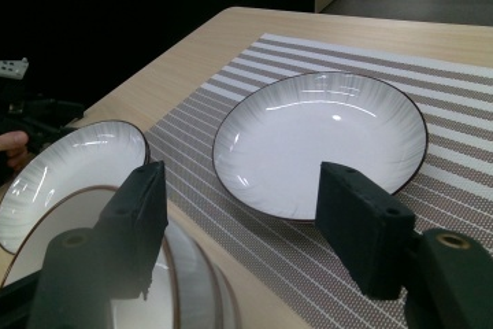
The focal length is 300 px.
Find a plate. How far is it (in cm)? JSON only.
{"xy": [334, 117], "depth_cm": 30.6}
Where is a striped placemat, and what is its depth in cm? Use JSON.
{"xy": [455, 195], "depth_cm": 22.2}
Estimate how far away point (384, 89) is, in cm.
27.6
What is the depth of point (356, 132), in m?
0.29
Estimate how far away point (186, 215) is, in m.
0.29
